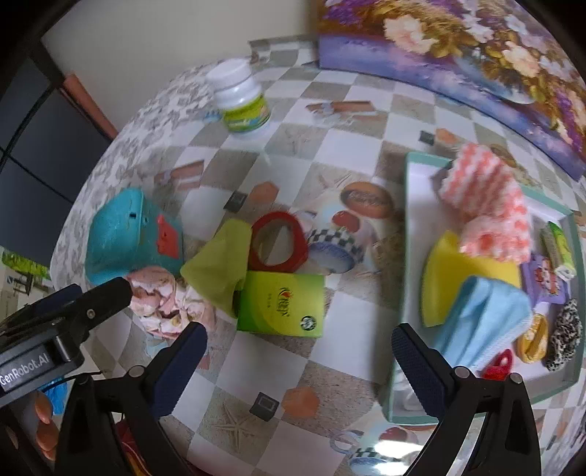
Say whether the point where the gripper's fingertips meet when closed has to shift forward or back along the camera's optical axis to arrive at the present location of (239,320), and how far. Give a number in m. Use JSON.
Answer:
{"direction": "forward", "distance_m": 0.029}

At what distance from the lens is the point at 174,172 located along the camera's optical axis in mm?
269

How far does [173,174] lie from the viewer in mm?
267

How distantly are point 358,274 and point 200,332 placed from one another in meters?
0.14

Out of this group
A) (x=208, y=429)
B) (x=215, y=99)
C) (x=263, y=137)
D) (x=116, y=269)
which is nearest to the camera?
(x=116, y=269)

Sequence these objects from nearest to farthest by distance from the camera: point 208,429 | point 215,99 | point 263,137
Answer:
point 208,429, point 215,99, point 263,137

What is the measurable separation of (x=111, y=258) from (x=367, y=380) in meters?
0.23

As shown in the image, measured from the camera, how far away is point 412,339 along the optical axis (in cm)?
8.6

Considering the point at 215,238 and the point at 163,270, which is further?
the point at 215,238

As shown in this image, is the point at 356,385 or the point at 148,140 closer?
the point at 356,385

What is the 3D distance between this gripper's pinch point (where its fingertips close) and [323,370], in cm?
6.9

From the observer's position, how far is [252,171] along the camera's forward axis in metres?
0.24

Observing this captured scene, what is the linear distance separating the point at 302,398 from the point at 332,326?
0.221ft

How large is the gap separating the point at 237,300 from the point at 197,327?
0.223ft

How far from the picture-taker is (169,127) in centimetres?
32.0

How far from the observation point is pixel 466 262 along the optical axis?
0.440ft

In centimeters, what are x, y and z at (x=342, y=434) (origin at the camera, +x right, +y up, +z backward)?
(3.9, -14.9, -14.4)

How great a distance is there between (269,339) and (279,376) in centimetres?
3.3

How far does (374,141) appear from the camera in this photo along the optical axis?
0.23 metres

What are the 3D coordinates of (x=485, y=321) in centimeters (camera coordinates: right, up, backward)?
(11.5, -3.9, -9.8)

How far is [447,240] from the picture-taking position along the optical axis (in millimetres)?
147

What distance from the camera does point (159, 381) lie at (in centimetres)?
6.0

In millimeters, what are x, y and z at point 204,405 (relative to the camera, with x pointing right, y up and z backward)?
(-88, -141, -168)

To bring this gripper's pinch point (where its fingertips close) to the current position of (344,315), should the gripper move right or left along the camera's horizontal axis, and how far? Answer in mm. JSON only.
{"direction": "right", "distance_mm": 38}

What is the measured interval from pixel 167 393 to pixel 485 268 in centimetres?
20.9

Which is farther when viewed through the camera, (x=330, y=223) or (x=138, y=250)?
(x=330, y=223)

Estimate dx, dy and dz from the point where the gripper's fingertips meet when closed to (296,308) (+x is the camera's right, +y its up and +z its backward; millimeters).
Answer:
(-1, 1, -29)
